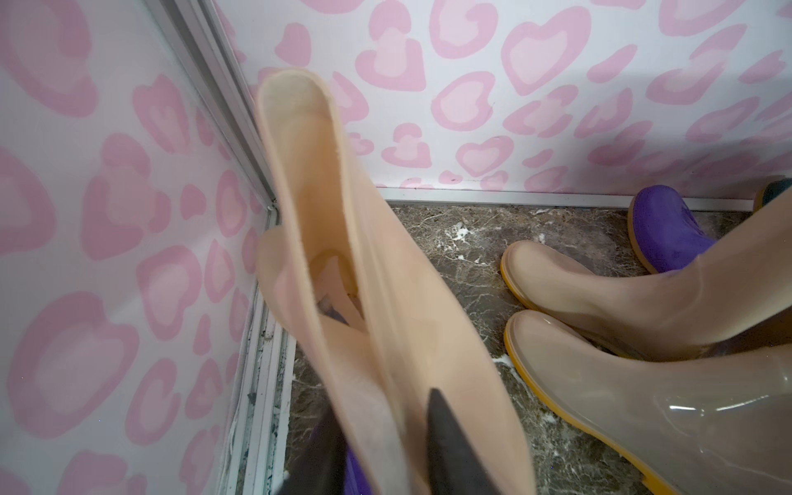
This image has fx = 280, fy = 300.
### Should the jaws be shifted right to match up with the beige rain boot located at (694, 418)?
yes

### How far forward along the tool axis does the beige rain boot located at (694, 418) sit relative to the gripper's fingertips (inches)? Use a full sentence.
Projected onto the approach axis, the distance from the fingertips to the beige rain boot located at (694, 418) comes to 3.1 inches.

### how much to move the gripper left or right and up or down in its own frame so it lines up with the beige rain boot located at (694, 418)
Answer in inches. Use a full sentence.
Aligning the claw with the beige rain boot located at (694, 418) in gripper coordinates takes 9.8 inches to the right and 5.1 inches down.

